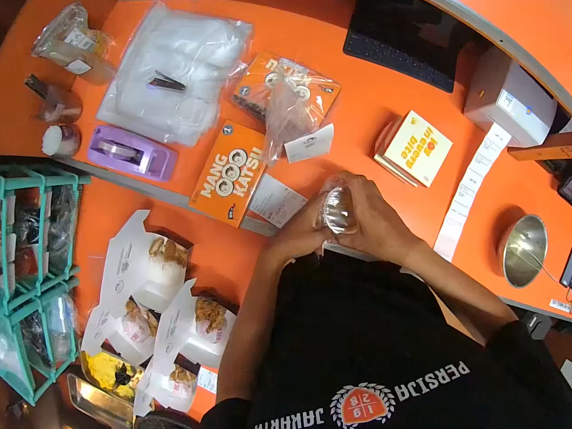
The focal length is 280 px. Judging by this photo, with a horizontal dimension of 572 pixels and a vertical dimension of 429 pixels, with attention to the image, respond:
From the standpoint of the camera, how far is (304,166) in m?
0.558

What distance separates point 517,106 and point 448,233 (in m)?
0.344

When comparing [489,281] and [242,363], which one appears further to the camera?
[489,281]

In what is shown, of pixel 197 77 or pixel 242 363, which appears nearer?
pixel 242 363

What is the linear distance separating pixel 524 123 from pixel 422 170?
11.10 inches

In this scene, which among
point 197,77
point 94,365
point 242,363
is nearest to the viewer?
point 242,363

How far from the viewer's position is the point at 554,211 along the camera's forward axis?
0.559 metres

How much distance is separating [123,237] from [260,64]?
1.477 ft

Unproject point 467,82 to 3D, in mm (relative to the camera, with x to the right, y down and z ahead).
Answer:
(443, -352, 533)

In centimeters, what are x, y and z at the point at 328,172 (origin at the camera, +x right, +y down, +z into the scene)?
(8.6, -8.6, 56.1)

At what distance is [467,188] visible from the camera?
21.47 inches

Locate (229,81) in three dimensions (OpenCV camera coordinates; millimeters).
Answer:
(-126, -279, 529)

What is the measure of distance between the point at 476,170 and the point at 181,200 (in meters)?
0.663

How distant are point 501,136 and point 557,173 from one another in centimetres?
32.8

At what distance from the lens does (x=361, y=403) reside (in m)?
0.205

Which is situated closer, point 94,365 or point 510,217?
point 510,217

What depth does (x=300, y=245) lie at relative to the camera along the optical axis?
0.442m

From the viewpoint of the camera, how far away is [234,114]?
52.7 centimetres

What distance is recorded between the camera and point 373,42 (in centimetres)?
52.8

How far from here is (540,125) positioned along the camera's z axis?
39.1 centimetres

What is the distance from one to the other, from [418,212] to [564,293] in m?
0.775

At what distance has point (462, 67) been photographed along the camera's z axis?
1.724 feet

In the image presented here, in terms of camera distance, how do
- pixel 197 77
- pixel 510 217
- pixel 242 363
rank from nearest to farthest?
pixel 242 363 → pixel 197 77 → pixel 510 217
